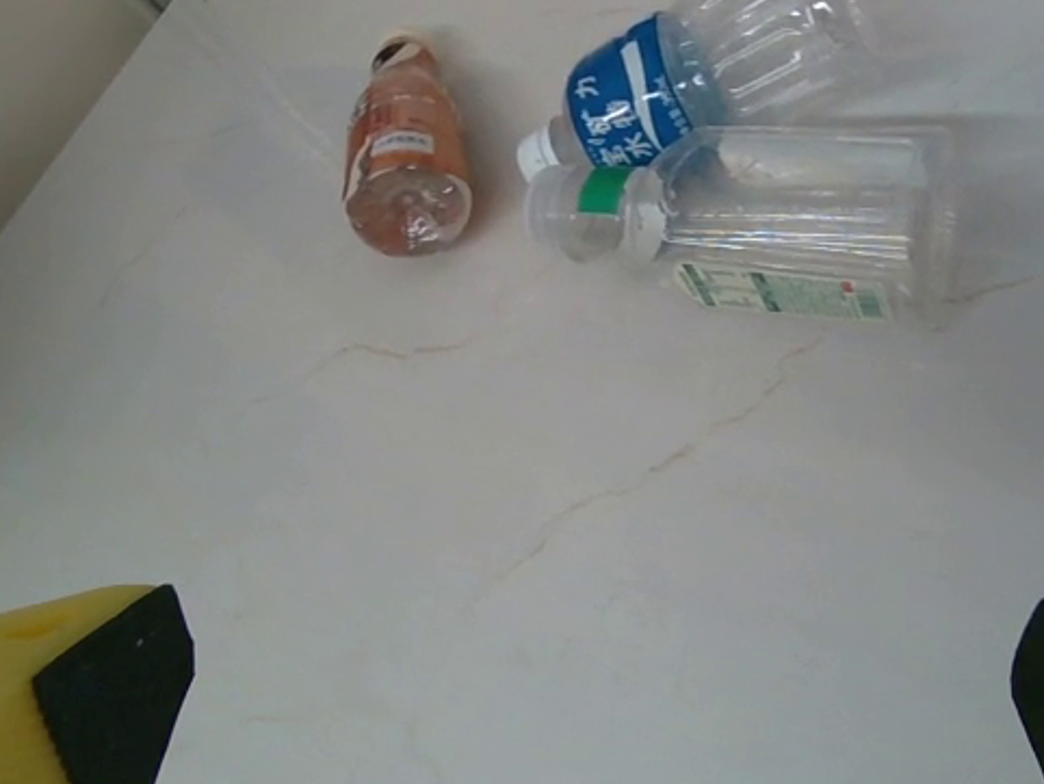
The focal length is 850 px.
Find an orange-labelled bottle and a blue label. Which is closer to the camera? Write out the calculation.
Orange-labelled bottle: at (408, 196), depth ≈ 38.1 cm
Blue label: at (629, 115), depth ≈ 34.3 cm
Comparison: 34.3 < 38.1
Closer to the camera: blue label
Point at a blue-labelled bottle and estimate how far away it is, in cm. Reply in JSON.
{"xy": [754, 46], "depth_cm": 32.4}
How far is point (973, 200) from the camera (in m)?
0.317
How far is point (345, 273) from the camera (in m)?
0.444
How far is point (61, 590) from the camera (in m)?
0.414
